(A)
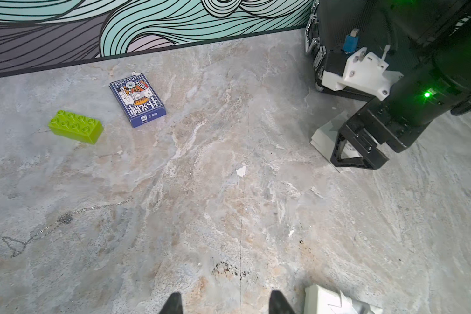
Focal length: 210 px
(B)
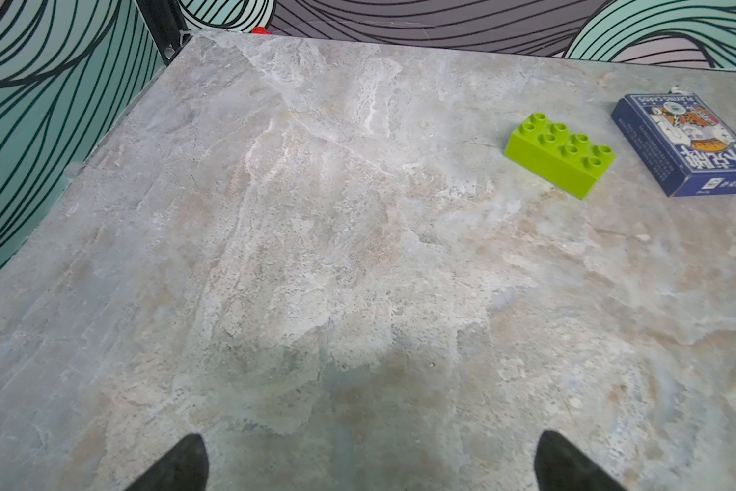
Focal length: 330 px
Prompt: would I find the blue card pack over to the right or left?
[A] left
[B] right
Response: B

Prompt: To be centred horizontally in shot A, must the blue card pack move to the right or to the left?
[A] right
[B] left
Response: A

